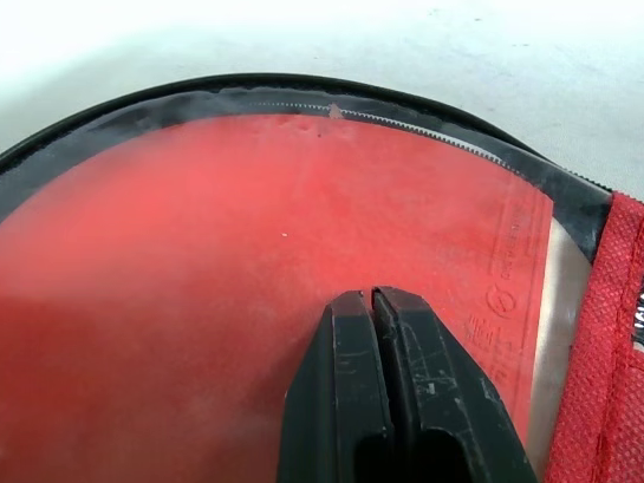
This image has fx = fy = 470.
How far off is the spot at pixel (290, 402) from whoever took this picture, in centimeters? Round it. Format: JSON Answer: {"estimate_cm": 7}
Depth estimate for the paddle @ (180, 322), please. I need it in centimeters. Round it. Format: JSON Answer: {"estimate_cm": 11}
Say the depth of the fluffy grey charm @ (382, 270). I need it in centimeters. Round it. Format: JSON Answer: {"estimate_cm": null}
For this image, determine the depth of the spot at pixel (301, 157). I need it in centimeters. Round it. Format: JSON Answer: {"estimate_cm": 13}
